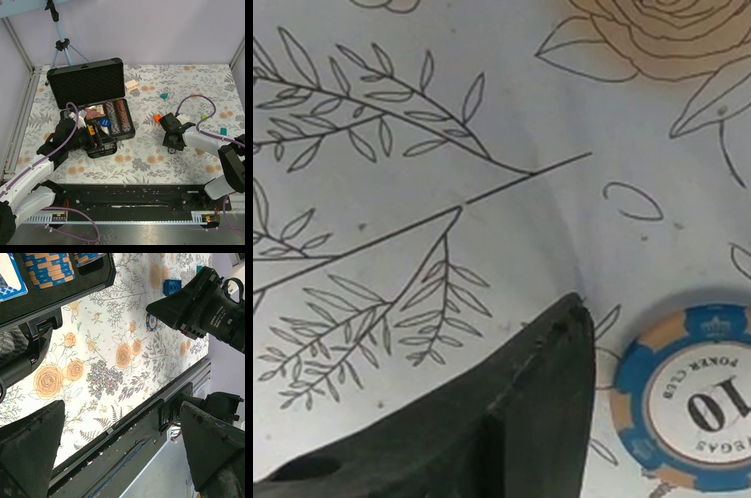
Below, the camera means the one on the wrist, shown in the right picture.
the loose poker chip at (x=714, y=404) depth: 6in
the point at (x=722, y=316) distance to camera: 6in
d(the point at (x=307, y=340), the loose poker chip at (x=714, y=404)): 3in
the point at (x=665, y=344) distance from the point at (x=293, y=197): 3in
